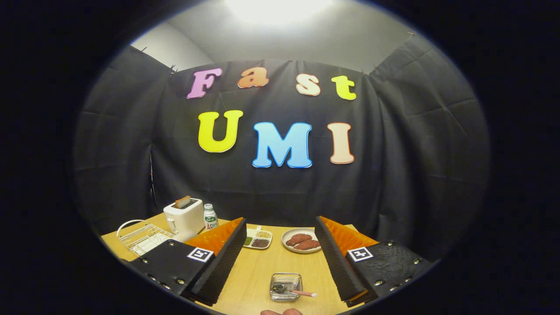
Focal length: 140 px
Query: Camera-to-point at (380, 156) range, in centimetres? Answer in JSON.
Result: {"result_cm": 81.8}
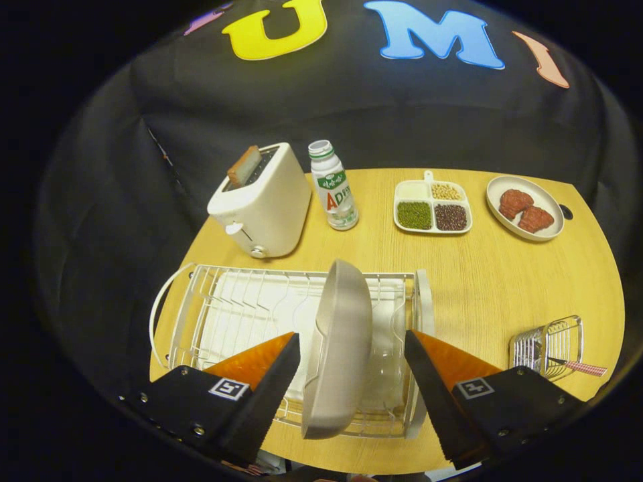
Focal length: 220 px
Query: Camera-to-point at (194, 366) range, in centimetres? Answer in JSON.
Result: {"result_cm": 30.2}
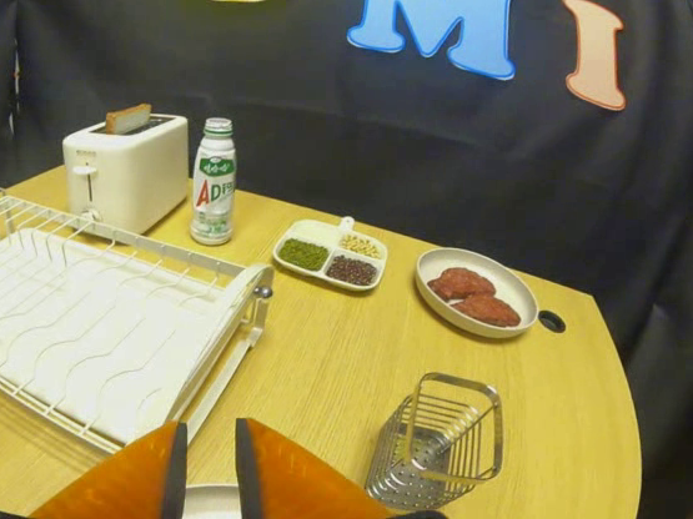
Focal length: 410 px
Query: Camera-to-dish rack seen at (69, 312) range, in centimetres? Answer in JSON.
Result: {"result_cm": 34.8}
